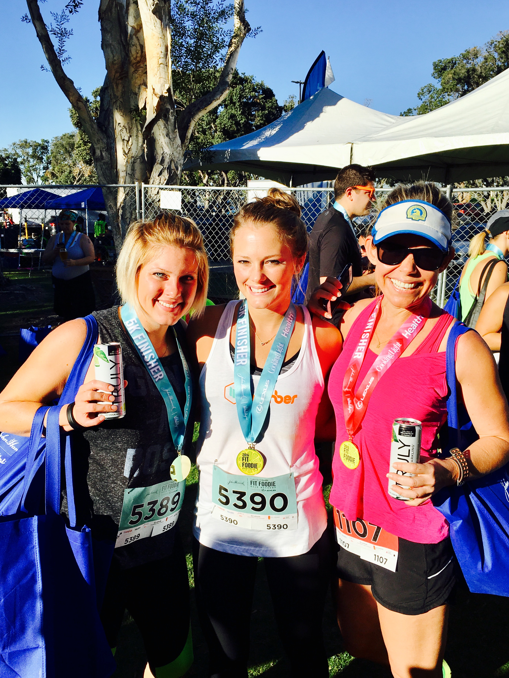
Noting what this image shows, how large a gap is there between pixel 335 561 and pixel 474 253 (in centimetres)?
338

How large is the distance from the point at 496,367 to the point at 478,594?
245 centimetres

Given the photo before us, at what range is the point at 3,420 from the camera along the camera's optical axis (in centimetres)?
181

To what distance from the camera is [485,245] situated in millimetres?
5047

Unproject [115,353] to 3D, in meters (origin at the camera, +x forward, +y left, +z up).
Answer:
(1.62, 0.44, -0.05)

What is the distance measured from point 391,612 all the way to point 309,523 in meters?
0.41

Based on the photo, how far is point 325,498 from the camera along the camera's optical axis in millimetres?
4497

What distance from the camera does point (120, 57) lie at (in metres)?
9.22

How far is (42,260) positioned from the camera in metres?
8.78

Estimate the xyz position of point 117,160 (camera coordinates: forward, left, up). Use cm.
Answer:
(968, 262, 342)

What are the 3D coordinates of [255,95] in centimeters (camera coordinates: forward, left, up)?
(3664, -7, 1764)

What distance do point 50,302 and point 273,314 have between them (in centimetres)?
1376

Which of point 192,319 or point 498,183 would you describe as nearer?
point 192,319

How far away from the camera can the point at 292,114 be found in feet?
42.7

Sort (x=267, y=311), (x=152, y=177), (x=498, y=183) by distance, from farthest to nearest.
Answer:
(x=498, y=183)
(x=152, y=177)
(x=267, y=311)

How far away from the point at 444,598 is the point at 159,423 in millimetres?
1178

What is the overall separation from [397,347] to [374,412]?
0.80ft

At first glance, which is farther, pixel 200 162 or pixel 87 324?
pixel 200 162

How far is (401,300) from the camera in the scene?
5.99ft

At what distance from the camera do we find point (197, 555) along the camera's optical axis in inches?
79.4

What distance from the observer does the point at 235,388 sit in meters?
1.93

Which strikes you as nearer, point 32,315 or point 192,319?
point 192,319

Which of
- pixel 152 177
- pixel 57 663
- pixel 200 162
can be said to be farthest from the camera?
pixel 200 162
